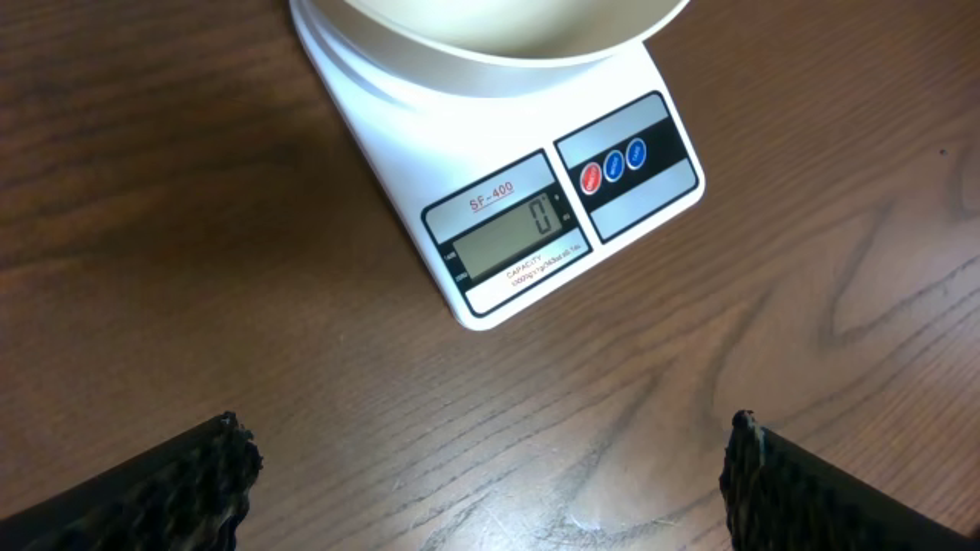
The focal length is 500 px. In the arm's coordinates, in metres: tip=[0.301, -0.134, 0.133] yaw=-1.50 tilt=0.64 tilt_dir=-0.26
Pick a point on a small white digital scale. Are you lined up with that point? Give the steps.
Small white digital scale: at (532, 178)
Going straight down, the gripper lands at: (419, 392)
Error right in the image: about 0.046 m
Error up in the image: about 0.099 m
Image right, in the arm's axes = (cos(yaw), sin(yaw)) = (cos(-1.50), sin(-1.50)) = (0.071, -0.997)
Image up, in the arm's axes = (-sin(yaw), cos(yaw)) = (0.997, 0.071)
Move = error right * image right + error up * image up = 0.046 * (0.071, -0.997) + 0.099 * (0.997, 0.071) = (0.102, -0.039) m
New position = tip + move = (0.301, -0.134) + (0.102, -0.039) = (0.403, -0.173) m
Distance to move = sqrt(0.102^2 + (-0.039)^2) = 0.109 m
Lined up (within 0.02 m)? 0.109 >= 0.02, so no
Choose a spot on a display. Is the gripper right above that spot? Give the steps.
Display: at (529, 222)
Going straight down, the gripper lands at: (419, 392)
Error right in the image: about 0.046 m
Error up in the image: about 0.078 m
Image right, in the arm's axes = (cos(yaw), sin(yaw)) = (cos(-1.50), sin(-1.50)) = (0.071, -0.997)
Image up, in the arm's axes = (-sin(yaw), cos(yaw)) = (0.997, 0.071)
Move = error right * image right + error up * image up = 0.046 * (0.071, -0.997) + 0.078 * (0.997, 0.071) = (0.081, -0.040) m
New position = tip + move = (0.301, -0.134) + (0.081, -0.040) = (0.382, -0.174) m
Distance to move = sqrt(0.081^2 + (-0.040)^2) = 0.090 m
Lined up (within 0.02 m)? 0.090 >= 0.02, so no
